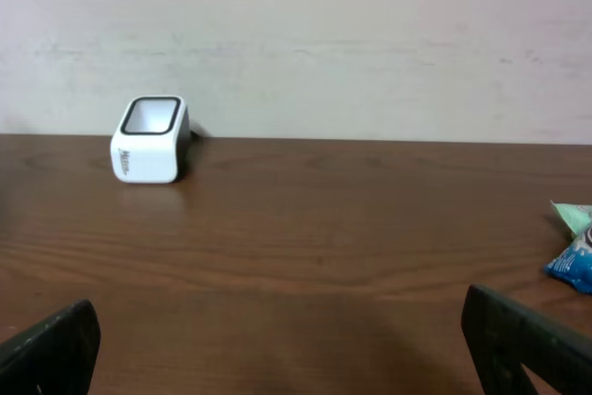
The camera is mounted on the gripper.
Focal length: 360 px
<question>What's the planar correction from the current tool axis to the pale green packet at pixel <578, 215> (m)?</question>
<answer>It's 0.318 m to the right and 0.104 m down in the gripper's frame.</answer>
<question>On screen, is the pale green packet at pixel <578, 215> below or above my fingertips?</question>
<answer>In the picture, the pale green packet at pixel <578, 215> is above the fingertips.</answer>
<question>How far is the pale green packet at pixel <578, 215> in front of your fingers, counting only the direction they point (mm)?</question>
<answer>About 260 mm.</answer>
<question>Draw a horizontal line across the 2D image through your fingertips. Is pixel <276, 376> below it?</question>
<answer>Yes.</answer>
